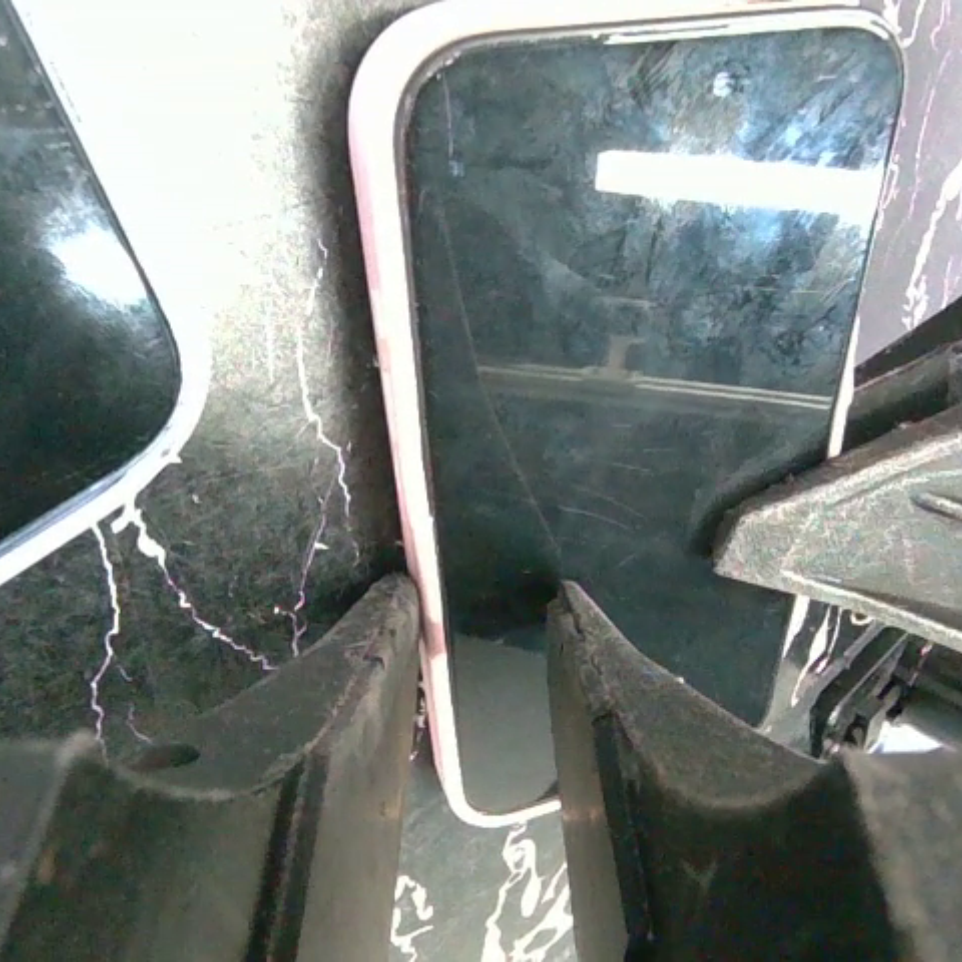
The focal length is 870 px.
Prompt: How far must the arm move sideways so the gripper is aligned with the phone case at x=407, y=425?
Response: That's 10 millimetres left.

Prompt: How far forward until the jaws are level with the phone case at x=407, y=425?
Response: Approximately 5 millimetres.

